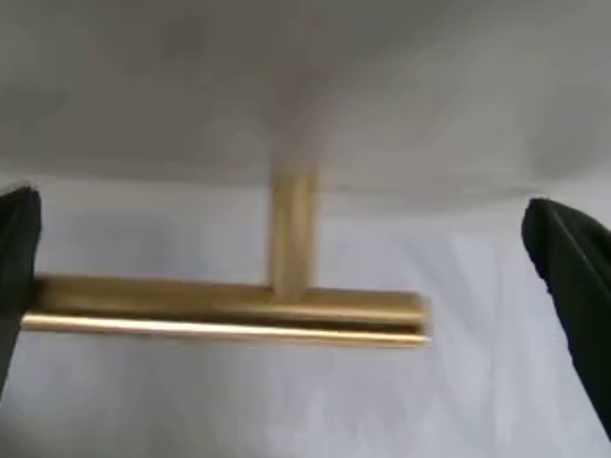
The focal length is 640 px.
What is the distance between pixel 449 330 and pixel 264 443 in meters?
0.19

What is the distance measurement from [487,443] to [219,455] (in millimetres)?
231

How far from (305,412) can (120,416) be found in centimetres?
15.6

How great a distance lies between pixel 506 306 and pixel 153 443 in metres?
0.33

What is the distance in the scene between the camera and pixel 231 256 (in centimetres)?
54.0

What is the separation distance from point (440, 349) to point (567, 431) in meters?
0.13

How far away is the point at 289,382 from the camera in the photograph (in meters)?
0.55

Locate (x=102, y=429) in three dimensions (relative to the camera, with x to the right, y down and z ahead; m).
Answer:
(-0.170, 0.168, 0.518)

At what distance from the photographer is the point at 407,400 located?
56.2 cm

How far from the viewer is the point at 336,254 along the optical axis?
56.1 cm

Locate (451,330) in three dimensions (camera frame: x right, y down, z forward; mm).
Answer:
(126, 89, 575)

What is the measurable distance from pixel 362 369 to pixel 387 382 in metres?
0.03

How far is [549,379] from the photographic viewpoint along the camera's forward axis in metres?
0.59

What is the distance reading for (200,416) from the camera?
532mm

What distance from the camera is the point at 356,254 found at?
563mm

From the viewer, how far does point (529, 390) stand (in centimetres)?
58.1

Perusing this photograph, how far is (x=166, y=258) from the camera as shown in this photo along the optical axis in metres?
0.53

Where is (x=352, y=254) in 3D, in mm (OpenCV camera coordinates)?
(39, 22, 563)
